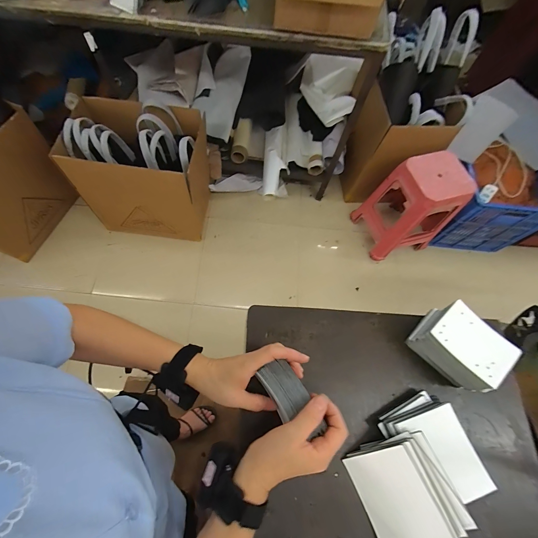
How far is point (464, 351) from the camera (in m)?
0.36
